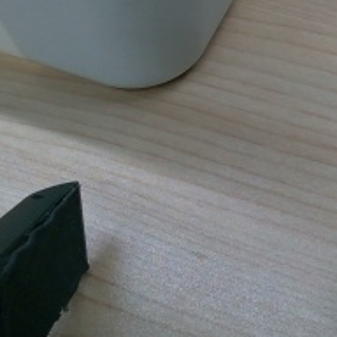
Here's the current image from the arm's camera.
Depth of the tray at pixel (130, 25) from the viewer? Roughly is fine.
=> 103 millimeters
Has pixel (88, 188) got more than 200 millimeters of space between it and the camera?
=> Nope
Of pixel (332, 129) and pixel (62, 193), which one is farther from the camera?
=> Pixel (332, 129)
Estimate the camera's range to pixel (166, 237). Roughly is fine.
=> 105 millimeters
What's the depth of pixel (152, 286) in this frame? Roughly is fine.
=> 99 millimeters
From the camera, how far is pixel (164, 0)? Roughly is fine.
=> 100 millimeters
